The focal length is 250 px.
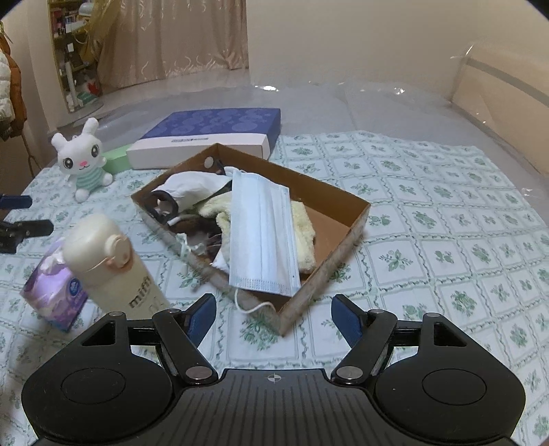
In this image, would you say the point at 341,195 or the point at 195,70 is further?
the point at 195,70

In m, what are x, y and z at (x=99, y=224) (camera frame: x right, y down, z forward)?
(-0.137, -0.010, 0.169)

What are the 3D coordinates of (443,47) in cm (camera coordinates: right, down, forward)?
(94.7, -105.7, 89.1)

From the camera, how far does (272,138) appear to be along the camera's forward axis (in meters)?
0.587

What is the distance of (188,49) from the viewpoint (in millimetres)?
1509

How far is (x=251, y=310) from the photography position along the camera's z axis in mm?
287

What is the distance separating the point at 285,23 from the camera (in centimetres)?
91.0

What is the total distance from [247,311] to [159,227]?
0.175m

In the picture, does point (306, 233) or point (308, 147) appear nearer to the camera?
point (306, 233)

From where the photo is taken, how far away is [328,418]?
4.2cm

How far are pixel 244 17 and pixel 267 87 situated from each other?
899 millimetres

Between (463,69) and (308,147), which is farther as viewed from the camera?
(463,69)

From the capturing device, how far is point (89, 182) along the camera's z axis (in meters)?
0.500

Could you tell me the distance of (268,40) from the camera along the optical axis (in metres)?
0.975

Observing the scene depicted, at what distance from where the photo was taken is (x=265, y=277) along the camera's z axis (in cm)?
27.3

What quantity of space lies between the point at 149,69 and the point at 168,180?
192.1cm

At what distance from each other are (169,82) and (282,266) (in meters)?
1.777

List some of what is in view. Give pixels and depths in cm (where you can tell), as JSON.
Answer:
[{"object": "pale blue face mask", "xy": [263, 237], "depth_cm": 29.8}, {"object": "cream bottle", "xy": [110, 261], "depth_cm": 16.9}, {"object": "cream towel", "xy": [304, 240], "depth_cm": 33.3}, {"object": "purple tissue pack", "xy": [55, 288], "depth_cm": 26.0}, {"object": "cardboard tray", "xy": [329, 271]}]
